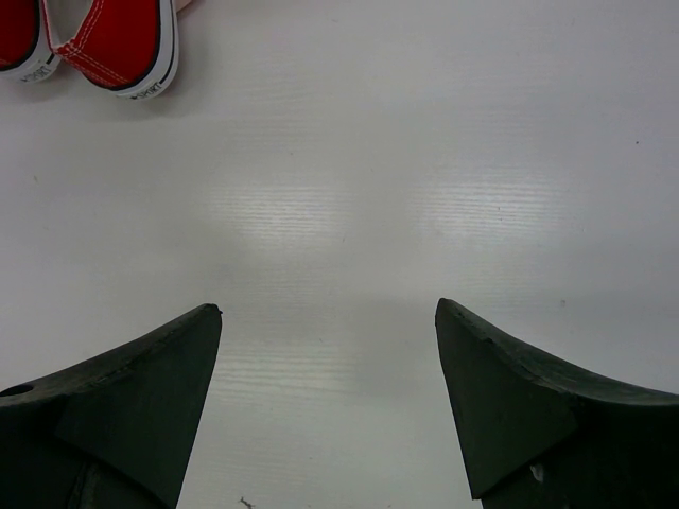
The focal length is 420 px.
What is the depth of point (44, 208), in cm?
34.8
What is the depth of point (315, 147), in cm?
31.9
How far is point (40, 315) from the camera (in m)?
0.35
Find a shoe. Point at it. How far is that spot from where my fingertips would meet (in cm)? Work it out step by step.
Where the fingertips would meet: pixel (326, 311), depth ≈ 14.9 cm
Shoe: pixel (121, 42), depth ≈ 25.3 cm
Forward = object depth - fingertip depth = 25.3 - 14.9 = 10.4 cm
Right of the fingertips ≈ -12.9 cm
Down from the fingertips ≈ -15.0 cm
Total distance = sqrt(forward^2 + right^2 + down^2) = sqrt(10.4^2 + (-12.9)^2 + (-15.0)^2) = 22.4 cm
